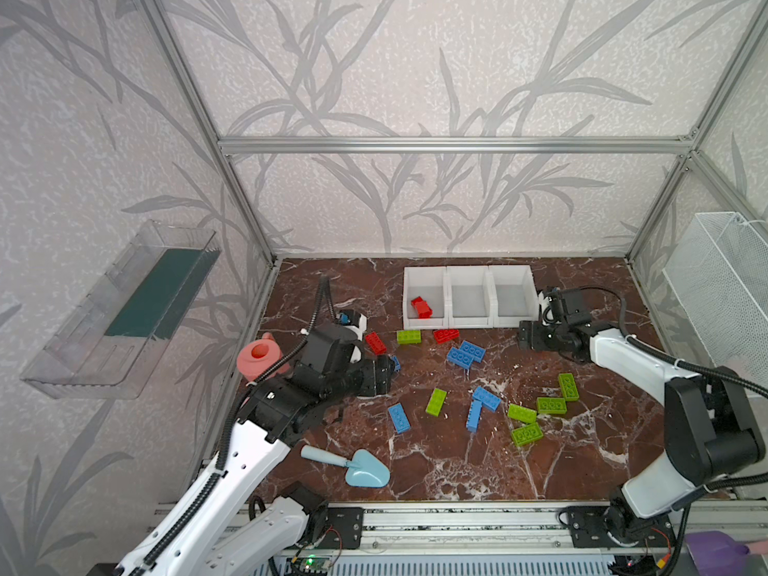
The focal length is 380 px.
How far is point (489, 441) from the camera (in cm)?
86.4
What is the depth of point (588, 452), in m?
0.847
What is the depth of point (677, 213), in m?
1.068
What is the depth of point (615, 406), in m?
0.915
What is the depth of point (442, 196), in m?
1.111
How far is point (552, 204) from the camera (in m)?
1.132
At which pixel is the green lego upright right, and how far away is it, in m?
(570, 393), 0.916 m
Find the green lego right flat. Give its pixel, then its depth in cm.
(545, 404), 89.6 cm
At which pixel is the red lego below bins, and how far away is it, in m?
(443, 336), 1.021 m
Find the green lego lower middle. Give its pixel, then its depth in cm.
(515, 412), 89.8 cm
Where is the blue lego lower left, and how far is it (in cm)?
(397, 415), 89.8 cm
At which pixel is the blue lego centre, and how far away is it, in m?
(489, 399), 0.913 m
